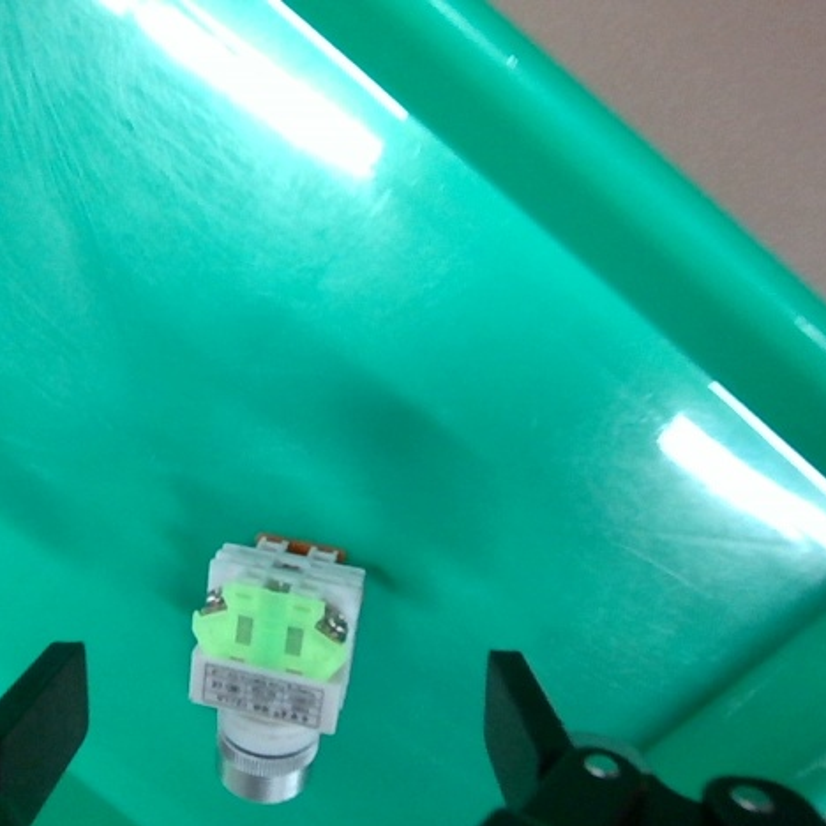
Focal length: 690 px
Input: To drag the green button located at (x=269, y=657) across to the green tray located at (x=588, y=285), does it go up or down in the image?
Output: up
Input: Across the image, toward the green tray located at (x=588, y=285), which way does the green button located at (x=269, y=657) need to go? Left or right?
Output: right
